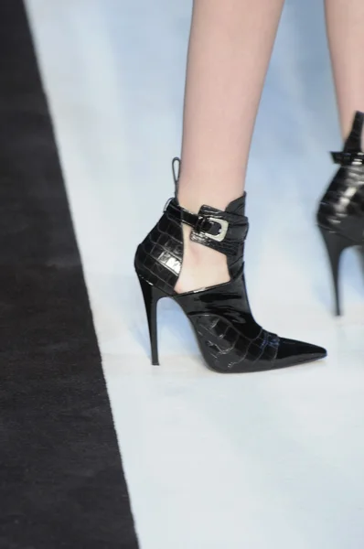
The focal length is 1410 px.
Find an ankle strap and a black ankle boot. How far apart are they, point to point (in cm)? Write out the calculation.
Ankle strap: at (199, 221), depth ≈ 165.2 cm
Black ankle boot: at (217, 301), depth ≈ 168.4 cm
Gap in the image plane ≈ 9.6 cm
Depth gap = 168.4 - 165.2 = 3.2 cm
Total distance = sqrt(gap in the image plane^2 + depth gap^2) = sqrt(9.6^2 + 3.2^2) = 10.1 cm
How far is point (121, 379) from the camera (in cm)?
170.2
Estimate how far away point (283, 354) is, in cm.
171.0
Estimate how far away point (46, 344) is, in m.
1.76
